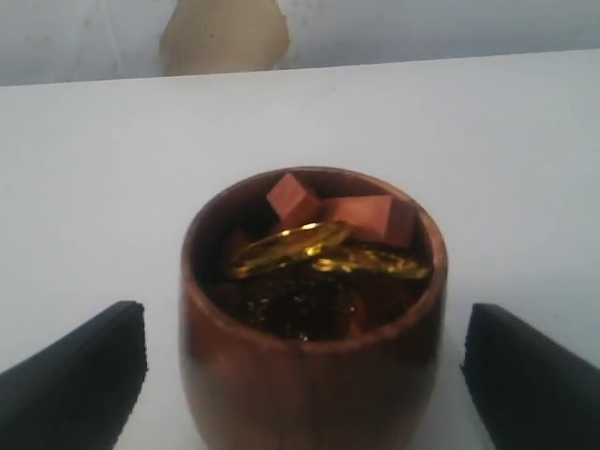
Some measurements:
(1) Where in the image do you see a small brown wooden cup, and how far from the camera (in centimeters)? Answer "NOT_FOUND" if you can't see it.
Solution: <314, 376>, 9 cm
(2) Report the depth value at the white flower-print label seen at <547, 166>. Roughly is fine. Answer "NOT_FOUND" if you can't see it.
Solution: NOT_FOUND
